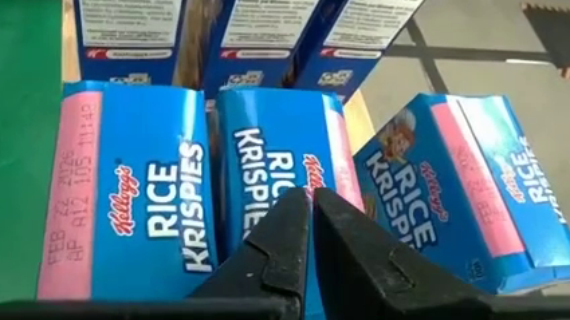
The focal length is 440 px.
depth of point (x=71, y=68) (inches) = 9.8
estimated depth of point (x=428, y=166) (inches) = 6.2
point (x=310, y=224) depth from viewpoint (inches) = 3.8
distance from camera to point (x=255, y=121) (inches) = 4.9
